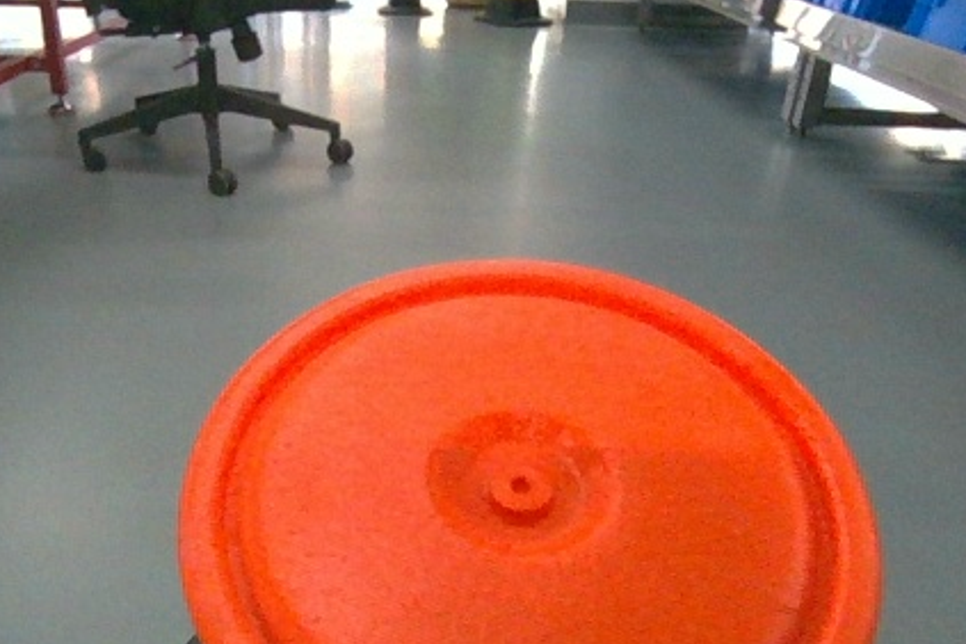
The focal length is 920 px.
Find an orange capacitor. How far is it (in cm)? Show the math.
Location: (535, 551)
Edge pixels: (186, 600), (880, 600)
Apparent size = 880 - 186 = 694 px
True size ≈ 4.7 cm
Depth = focal length * true size / apparent size = 920 * 4.7 / 694 = 6.2 cm
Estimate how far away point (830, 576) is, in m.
0.063
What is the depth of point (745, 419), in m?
0.068
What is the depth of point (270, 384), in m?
0.069
